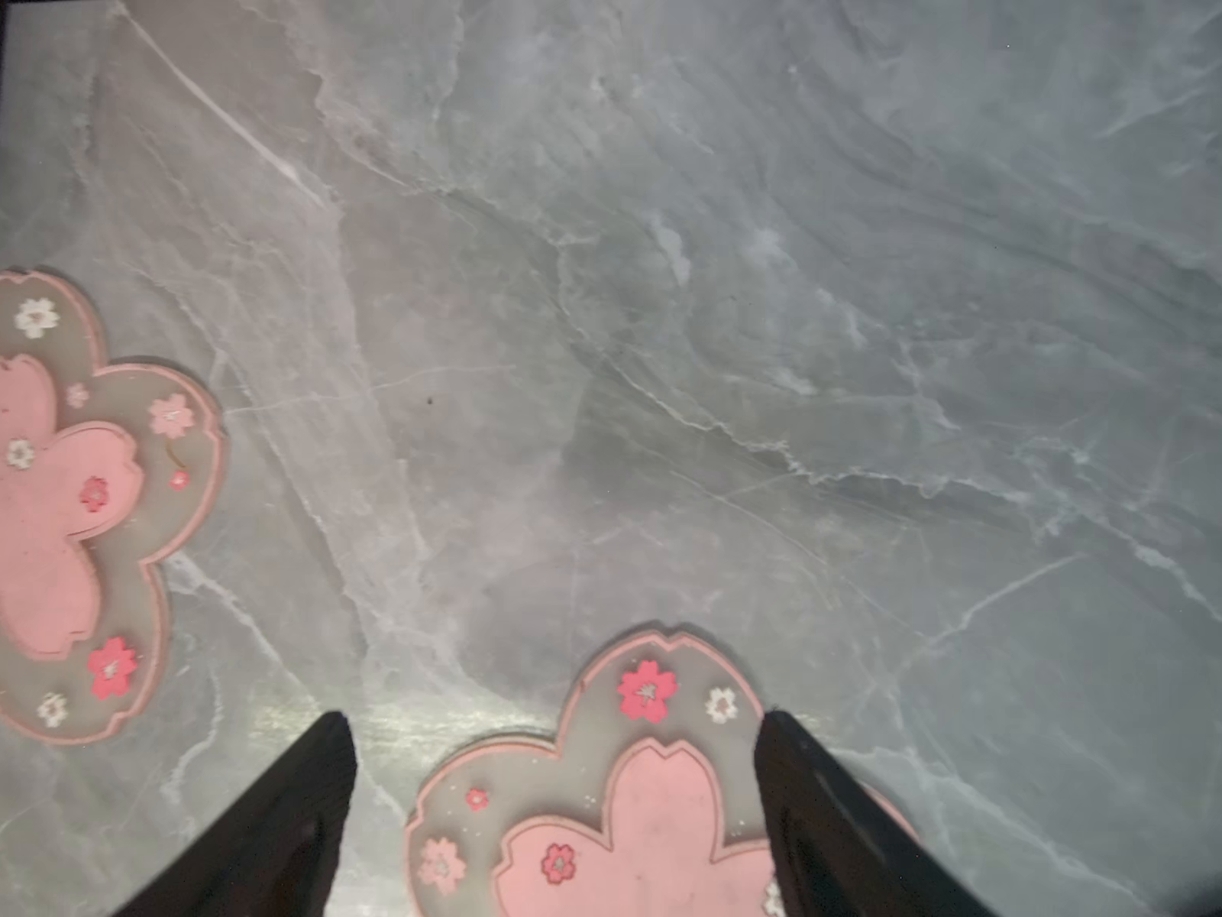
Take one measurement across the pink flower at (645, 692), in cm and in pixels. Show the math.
Actual size ≈ 1.7 cm
Endpoints: (634, 719), (657, 665)
Size in the image = √((657 − 634)² + (719 − 665)²) = 59 px
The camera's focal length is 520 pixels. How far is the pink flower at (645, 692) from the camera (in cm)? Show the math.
Distance = focal length × actual size / size in the image = 520 × 1.7 / 59 = 15.0 cm
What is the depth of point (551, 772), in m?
0.160
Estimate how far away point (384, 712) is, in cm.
16.5
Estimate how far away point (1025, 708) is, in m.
0.154
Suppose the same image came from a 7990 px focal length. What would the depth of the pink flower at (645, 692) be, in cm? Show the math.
Distance = focal length × actual size / size in the image = 7990 × 1.7 / 59 = 230.2 cm
